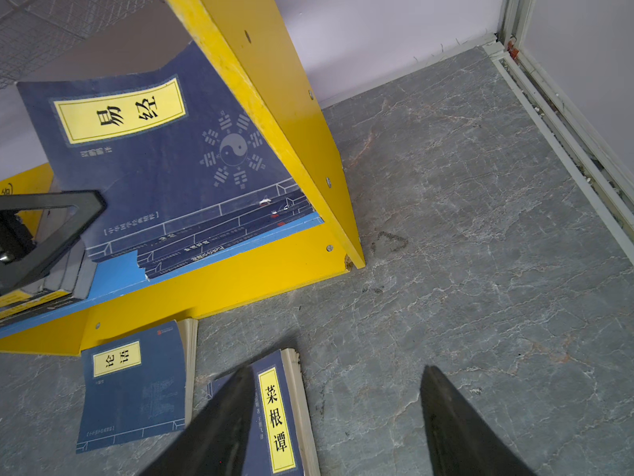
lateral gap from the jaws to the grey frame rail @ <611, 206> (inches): right by 12.4
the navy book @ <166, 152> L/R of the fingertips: left
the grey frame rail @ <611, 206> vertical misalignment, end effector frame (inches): down by 1.0
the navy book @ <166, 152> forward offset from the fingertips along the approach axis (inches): 6.5
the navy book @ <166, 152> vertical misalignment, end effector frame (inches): up by 1.7
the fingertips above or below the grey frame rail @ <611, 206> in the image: below
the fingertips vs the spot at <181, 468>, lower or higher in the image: higher
